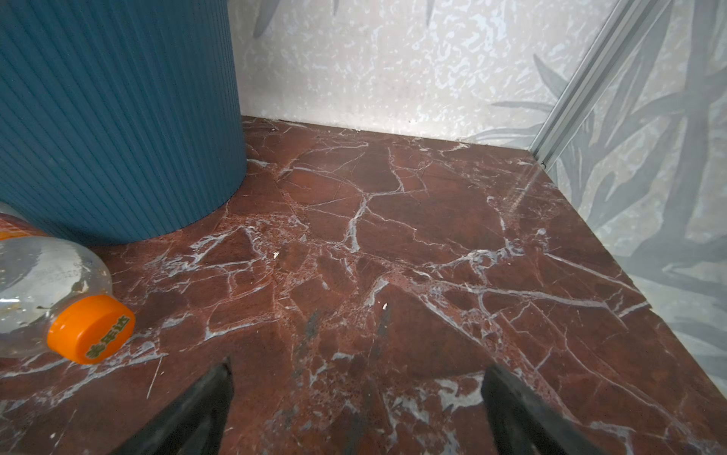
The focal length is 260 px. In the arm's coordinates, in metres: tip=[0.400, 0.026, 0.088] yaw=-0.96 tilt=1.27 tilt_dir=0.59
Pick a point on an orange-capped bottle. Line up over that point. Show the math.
Orange-capped bottle: pixel (61, 313)
Spot straight below the gripper: (339, 427)
Error right in the picture ≈ -0.148 m
Error up in the picture ≈ 0.035 m
Picture right, in the arm's axes = (cos(yaw), sin(yaw)) = (cos(-0.96), sin(-0.96)) = (0.574, -0.819)
Picture up, in the arm's axes = (-sin(yaw), cos(yaw)) = (0.819, 0.574)
Move = error right * picture right + error up * picture up = -0.148 * (0.574, -0.819) + 0.035 * (0.819, 0.574) = (-0.056, 0.141) m
Target = tip + move = (0.400, 0.026) + (-0.056, 0.141) = (0.344, 0.167) m
Length of the move = sqrt((-0.056)^2 + 0.141^2) = 0.152 m
Already lined up (within 0.02 m)? 0.152 >= 0.02, so no
